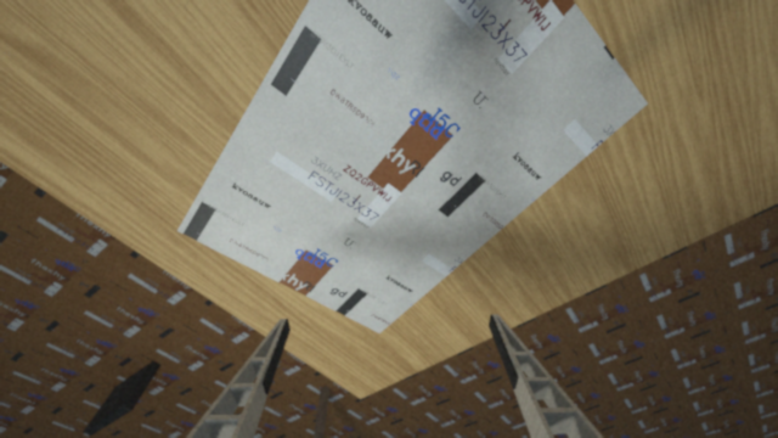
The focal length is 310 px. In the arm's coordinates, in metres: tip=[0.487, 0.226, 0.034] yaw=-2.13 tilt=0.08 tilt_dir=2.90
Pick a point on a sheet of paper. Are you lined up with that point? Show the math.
Sheet of paper: pixel (405, 142)
Spot straight below the gripper: (383, 204)
Gap right in the picture ~ 0.016 m
Gap up in the picture ~ 0.049 m
Picture right, in the arm's axes = (cos(yaw), sin(yaw)) = (cos(-2.13), sin(-2.13)) = (-0.531, -0.848)
Picture up, in the arm's axes = (-sin(yaw), cos(yaw)) = (0.848, -0.531)
Move = gap right * picture right + gap up * picture up = 0.016 * (-0.531, -0.848) + 0.049 * (0.848, -0.531) = (0.033, -0.040) m
Goal = tip + move = (0.487, 0.226) + (0.033, -0.040) = (0.520, 0.186) m
Distance to move = sqrt(0.033**2 + (-0.040)**2) = 0.052 m
Lined up (within 0.02 m)? 0.052 >= 0.02, so no
